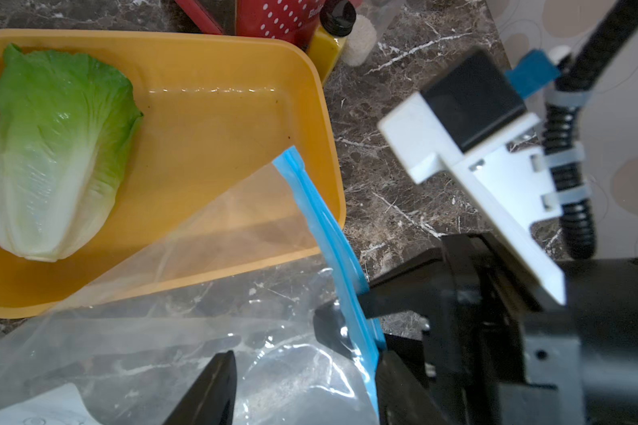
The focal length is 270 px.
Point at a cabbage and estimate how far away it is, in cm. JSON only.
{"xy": [56, 150], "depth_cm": 23.0}
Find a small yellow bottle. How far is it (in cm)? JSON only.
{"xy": [337, 13], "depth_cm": 32.0}
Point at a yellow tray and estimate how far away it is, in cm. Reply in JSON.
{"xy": [230, 101], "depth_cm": 36.8}
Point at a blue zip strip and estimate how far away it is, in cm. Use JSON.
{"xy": [367, 336], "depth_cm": 14.0}
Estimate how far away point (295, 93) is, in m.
0.375
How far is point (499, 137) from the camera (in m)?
0.098
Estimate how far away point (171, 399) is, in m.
0.294
